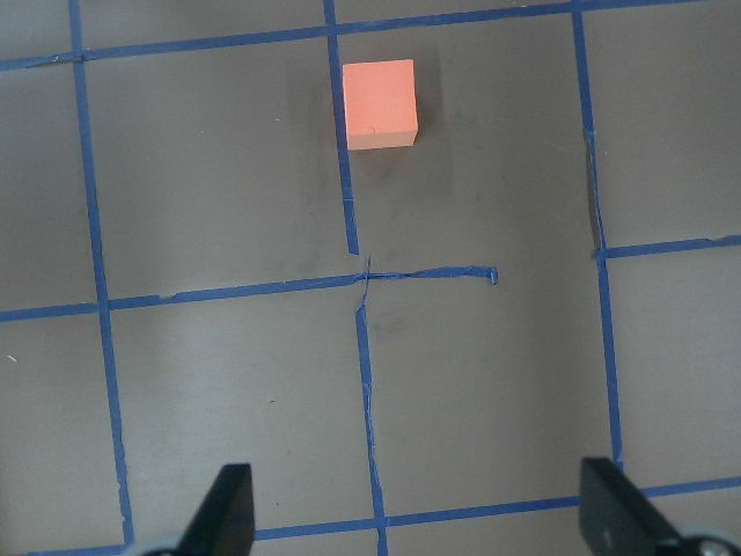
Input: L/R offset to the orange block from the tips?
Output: 9 millimetres left
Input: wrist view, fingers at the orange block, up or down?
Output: up
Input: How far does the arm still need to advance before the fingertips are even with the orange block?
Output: 317 millimetres
